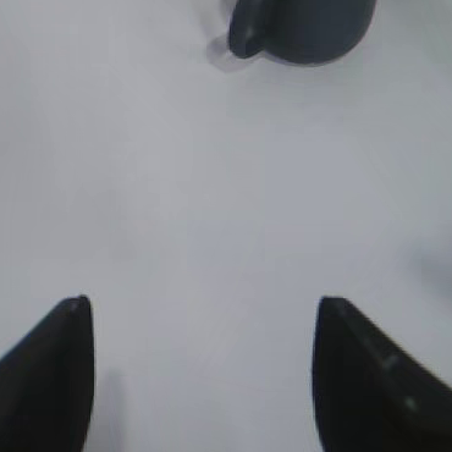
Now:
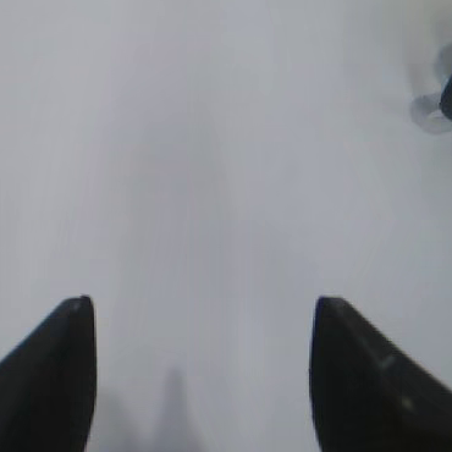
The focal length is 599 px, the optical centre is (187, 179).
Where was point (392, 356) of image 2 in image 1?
on the gripper
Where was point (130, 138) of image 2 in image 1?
out of view
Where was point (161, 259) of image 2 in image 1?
out of view
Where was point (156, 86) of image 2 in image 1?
out of view
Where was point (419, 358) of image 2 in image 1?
[249, 274]
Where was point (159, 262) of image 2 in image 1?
out of view
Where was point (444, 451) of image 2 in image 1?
on the gripper
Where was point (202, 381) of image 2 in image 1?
hidden
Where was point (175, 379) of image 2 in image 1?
hidden
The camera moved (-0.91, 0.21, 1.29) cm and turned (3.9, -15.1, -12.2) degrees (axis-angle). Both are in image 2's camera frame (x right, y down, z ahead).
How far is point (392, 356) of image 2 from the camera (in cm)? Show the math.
Same point in image 1: it moves with the camera, so can't triangulate
Depth ~ 9.3 cm
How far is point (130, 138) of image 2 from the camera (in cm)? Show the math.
Same point in image 1: out of view, so can't triangulate
Depth ~ 41.0 cm
